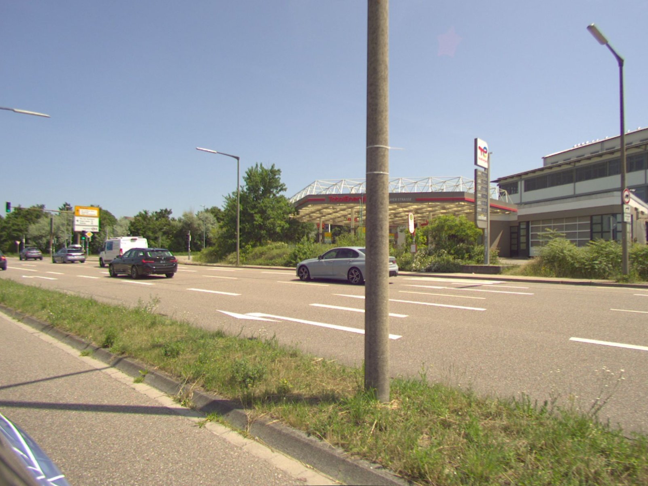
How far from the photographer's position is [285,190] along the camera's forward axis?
40.4 meters

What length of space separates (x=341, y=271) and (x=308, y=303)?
541 cm

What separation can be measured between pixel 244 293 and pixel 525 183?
66.0 metres

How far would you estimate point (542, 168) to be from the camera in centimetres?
6296

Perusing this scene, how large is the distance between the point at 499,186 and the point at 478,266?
2290 inches

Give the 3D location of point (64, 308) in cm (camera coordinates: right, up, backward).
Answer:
(-552, -136, -889)

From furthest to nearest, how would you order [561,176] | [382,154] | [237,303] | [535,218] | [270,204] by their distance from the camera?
[561,176] > [270,204] > [535,218] > [237,303] > [382,154]

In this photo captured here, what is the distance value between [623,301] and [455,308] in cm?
462

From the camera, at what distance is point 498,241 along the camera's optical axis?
4005 cm

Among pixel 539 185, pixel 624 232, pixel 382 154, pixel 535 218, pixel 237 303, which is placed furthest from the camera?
pixel 539 185

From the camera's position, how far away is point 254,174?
38365 millimetres

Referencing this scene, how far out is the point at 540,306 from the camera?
9159mm

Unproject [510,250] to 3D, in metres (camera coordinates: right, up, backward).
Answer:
(18.94, -0.68, -40.08)

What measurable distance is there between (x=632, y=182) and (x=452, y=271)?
4294 cm

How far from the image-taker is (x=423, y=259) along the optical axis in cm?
2333

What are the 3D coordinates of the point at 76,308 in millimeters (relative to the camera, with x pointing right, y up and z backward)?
(-5306, -1359, -8965)

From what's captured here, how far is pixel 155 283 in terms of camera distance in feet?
58.6

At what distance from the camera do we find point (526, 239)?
33454 millimetres

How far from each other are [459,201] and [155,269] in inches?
946

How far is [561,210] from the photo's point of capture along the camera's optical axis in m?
30.0

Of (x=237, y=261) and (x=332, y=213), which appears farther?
(x=332, y=213)

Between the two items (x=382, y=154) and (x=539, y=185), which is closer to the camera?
(x=382, y=154)

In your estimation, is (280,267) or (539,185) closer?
(280,267)
